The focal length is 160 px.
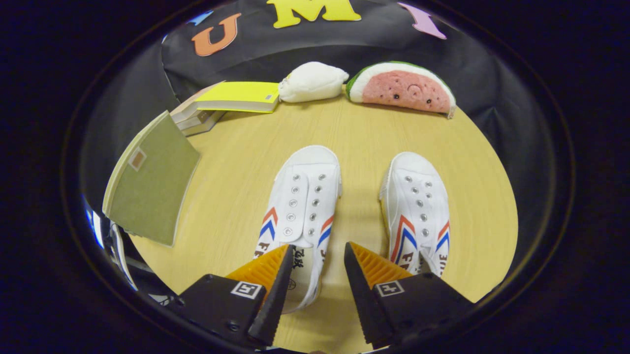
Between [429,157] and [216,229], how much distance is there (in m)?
0.383

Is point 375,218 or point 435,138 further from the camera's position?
point 435,138

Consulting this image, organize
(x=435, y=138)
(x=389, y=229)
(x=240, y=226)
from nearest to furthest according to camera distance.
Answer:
(x=389, y=229), (x=240, y=226), (x=435, y=138)

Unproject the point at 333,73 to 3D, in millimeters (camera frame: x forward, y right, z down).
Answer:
(310, 36, -310)

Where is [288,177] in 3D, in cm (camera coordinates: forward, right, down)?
(19.4, -3.9, -0.4)

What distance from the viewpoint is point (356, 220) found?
0.606 ft

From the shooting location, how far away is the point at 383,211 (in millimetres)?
177

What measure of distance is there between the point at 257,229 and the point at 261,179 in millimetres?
97

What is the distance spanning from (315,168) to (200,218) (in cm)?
22.6

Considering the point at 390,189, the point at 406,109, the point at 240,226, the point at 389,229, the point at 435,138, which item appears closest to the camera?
the point at 389,229

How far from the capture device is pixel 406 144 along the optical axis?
25.7 centimetres

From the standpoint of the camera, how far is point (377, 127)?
298mm

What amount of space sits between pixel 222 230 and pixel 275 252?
5.21 inches

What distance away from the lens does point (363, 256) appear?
11.4cm

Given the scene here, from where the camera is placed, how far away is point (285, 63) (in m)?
0.470

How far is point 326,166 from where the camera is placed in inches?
7.69

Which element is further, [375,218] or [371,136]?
[371,136]

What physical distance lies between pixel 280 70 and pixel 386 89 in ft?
1.610

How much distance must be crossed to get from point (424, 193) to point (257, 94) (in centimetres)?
48.7

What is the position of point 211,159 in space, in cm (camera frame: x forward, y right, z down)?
(30.6, -25.4, -5.6)

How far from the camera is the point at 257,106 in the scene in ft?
1.170

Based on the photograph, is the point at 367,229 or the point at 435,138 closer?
the point at 367,229

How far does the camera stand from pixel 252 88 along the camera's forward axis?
392 millimetres
